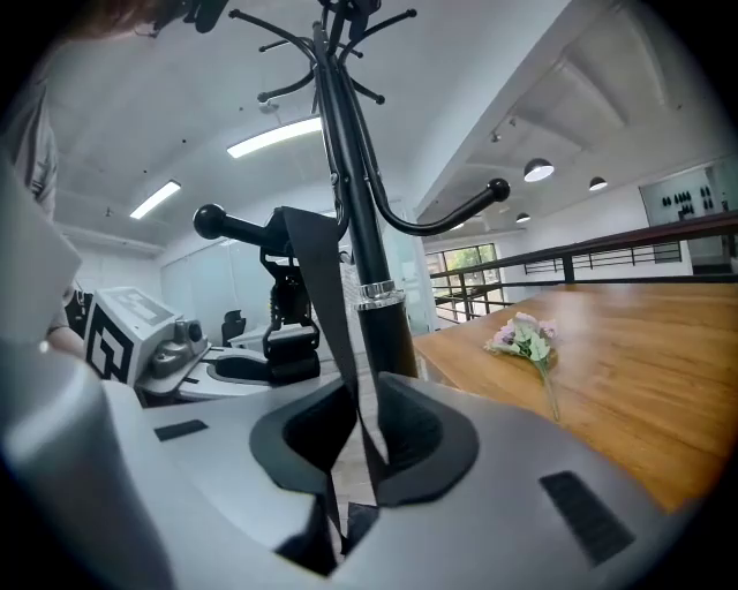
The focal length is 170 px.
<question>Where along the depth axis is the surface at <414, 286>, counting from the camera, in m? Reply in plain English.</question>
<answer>Its depth is about 2.72 m.</answer>
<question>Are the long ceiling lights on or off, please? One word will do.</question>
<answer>On</answer>
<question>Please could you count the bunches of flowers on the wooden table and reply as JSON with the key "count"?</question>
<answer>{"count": 1}</answer>
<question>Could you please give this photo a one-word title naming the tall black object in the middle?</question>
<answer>Coatrack</answer>
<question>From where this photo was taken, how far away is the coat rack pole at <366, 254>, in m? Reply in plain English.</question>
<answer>I'd estimate 0.15 m.</answer>
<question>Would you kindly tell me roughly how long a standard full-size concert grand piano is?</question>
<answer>A concert grand piano is roughly 2.7 metres (about 9 feet) long.</answer>
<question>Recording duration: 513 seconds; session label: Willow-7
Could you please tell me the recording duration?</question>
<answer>513 seconds</answer>
